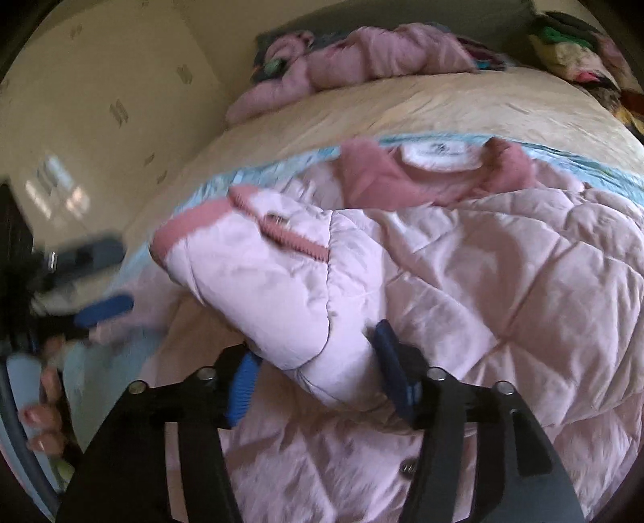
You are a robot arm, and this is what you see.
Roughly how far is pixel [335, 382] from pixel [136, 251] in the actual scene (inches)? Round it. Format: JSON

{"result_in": 26}

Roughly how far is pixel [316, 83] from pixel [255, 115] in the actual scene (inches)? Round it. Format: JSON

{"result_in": 15}

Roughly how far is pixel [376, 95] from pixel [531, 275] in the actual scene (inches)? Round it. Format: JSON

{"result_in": 32}

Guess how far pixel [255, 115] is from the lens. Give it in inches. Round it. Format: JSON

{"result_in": 45}

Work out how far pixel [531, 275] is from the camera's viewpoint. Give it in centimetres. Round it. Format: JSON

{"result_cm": 10}

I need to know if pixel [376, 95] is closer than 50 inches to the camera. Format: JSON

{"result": true}

